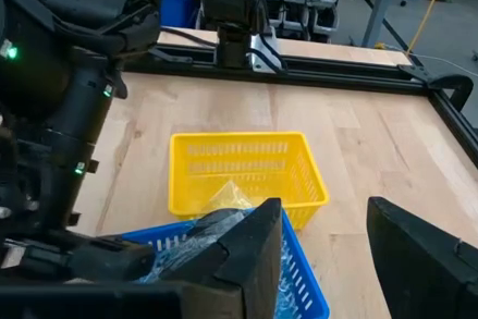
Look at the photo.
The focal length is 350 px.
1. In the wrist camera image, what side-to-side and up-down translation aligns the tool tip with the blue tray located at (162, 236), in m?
0.114 left / 0.110 down
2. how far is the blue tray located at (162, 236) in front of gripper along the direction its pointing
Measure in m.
0.149
